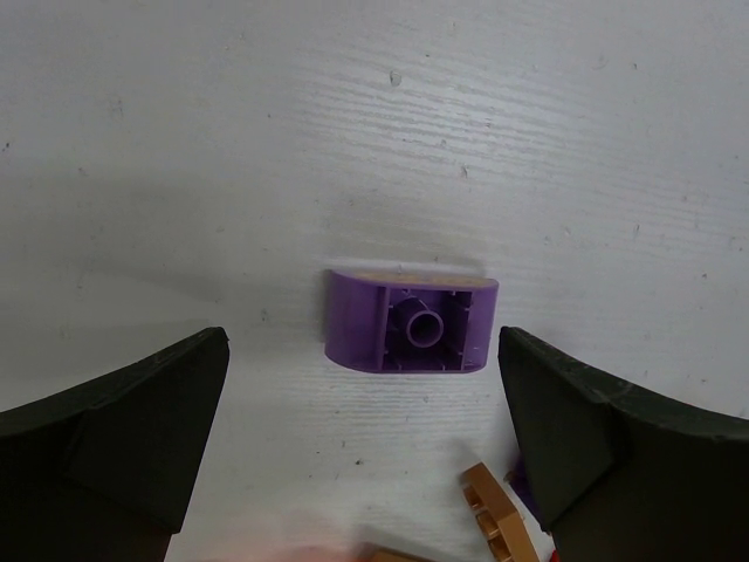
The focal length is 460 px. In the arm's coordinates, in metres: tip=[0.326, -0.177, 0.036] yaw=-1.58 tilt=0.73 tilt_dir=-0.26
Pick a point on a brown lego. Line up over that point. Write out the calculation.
Brown lego: at (497, 518)
Going straight down, the gripper lands at: (357, 333)
Gap right in the image ≈ 0.052 m
Gap up in the image ≈ -0.075 m
Image right, in the arm's axes = (cos(yaw), sin(yaw)) = (cos(-1.58), sin(-1.58)) = (-0.009, -1.000)
Image up, in the arm's axes = (-sin(yaw), cos(yaw)) = (1.000, -0.009)
Move = gap right × image right + gap up × image up = 0.052 × (-0.009, -1.000) + (-0.075) × (1.000, -0.009) = (-0.075, -0.051) m
Target = tip + move = (0.326, -0.177) + (-0.075, -0.051) = (0.251, -0.228) m
Length of the move = √((-0.075)² + (-0.051)²) = 0.091 m
Lined up already (within 0.02 m)? 0.091 ≥ 0.02, so no
